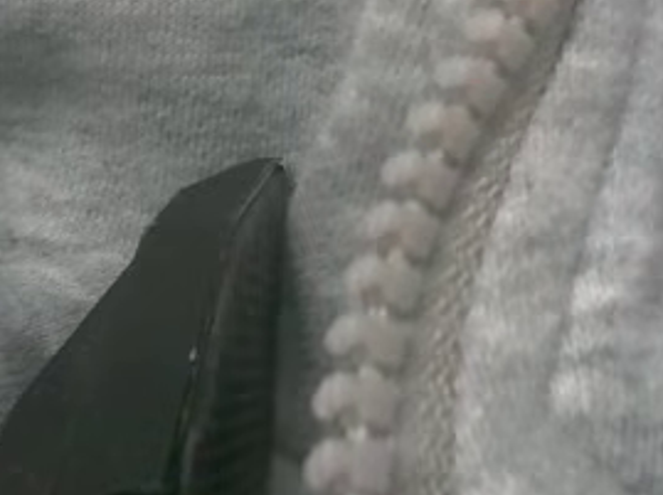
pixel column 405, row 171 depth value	8.0 cm
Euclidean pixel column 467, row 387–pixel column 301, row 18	4.4 cm
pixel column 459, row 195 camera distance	8.1 cm
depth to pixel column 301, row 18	10.0 cm
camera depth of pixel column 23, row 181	10.2 cm
